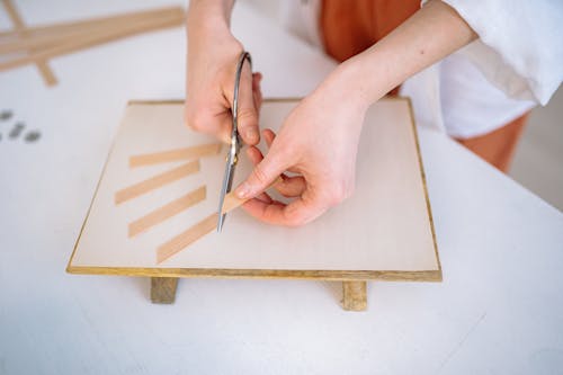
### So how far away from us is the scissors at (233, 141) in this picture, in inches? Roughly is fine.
Roughly 20 in.

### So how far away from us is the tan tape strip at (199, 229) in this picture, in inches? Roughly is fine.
Roughly 20 in.

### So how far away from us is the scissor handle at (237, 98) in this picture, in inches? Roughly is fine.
Roughly 20 in.

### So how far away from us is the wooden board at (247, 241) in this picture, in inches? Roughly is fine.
Roughly 20 in.

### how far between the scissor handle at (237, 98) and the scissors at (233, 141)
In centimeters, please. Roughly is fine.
I'd say 4 cm.

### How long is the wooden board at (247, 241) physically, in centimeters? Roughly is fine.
28 cm, roughly.

